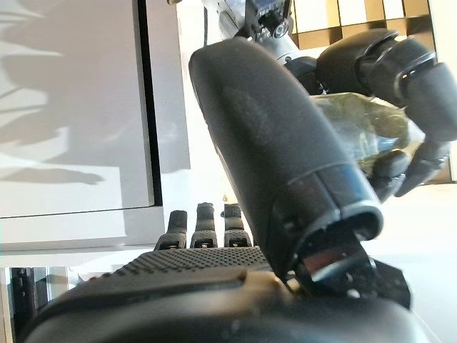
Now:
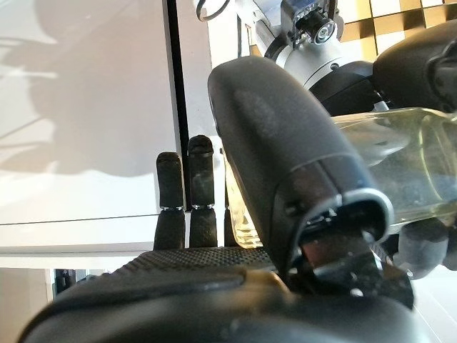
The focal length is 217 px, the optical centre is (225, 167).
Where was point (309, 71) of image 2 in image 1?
hidden
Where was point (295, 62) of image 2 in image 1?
hidden
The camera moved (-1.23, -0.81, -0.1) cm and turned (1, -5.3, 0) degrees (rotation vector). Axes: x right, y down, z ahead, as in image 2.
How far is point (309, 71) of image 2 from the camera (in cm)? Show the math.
Match in image 1: hidden, so can't triangulate
Depth by eye: about 18.6 cm
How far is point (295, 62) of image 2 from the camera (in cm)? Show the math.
Match in image 1: hidden, so can't triangulate
Depth by eye: about 19.4 cm
